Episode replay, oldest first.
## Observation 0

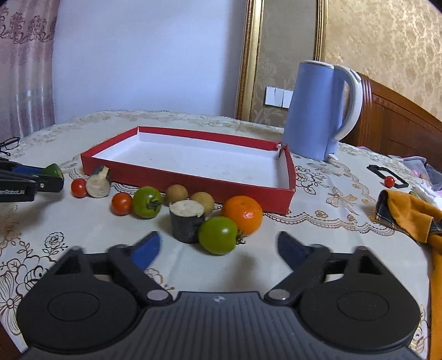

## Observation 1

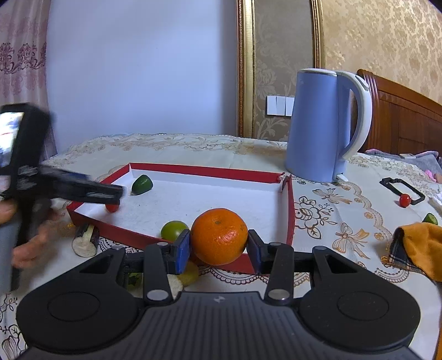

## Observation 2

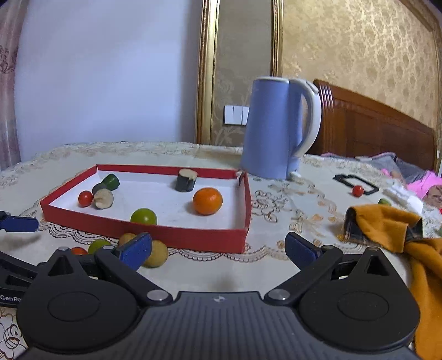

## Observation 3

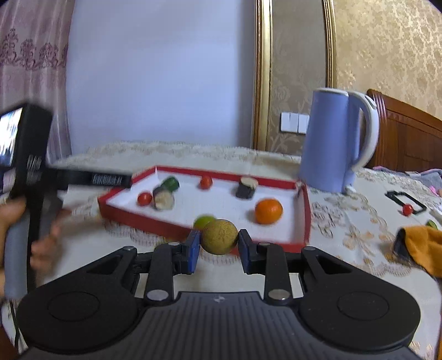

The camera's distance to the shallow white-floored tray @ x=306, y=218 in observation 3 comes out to 11.1 inches.
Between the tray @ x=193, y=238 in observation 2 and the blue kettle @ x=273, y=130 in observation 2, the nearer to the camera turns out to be the tray.
